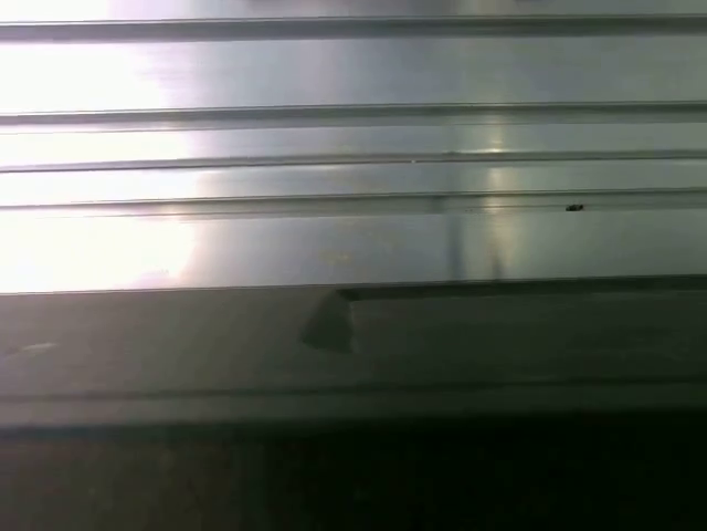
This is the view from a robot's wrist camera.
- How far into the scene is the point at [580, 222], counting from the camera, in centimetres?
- About 21.1 centimetres.
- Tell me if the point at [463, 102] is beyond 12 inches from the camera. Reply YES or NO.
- NO.
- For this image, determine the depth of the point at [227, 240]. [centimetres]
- Roughly 20.6 centimetres from the viewpoint.
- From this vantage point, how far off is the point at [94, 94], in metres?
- Close to 0.193 metres.
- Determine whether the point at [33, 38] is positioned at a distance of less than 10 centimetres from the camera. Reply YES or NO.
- NO.
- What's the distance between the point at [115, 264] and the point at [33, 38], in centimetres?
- Roughly 10.4 centimetres.
